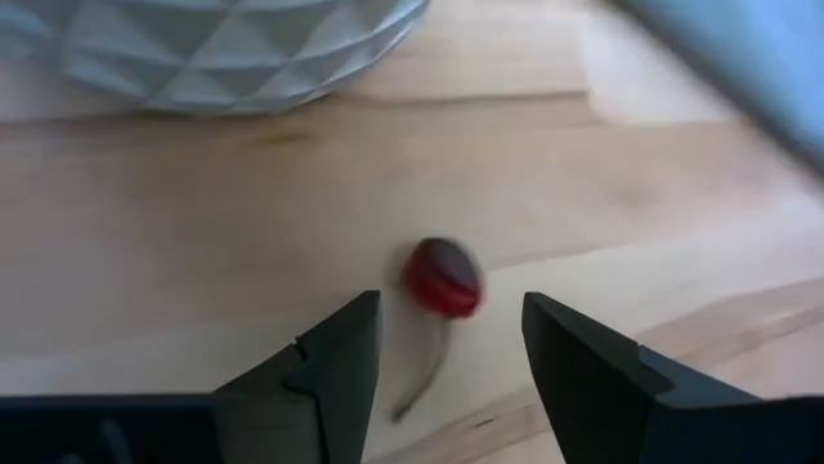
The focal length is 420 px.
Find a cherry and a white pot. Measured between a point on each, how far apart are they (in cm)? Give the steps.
Cherry: at (446, 277), depth ≈ 11.1 cm
White pot: at (218, 52), depth ≈ 7.0 cm
Difference in the image plane ≈ 5.9 cm
Depth difference = 11.1 - 7.0 = 4.1 cm
Distance = √(difference in the image plane² + depth difference²) = √(5.9² + 4.1²) = 7.2 cm
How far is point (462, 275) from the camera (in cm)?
11.2
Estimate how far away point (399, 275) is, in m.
0.12
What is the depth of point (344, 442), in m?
0.07
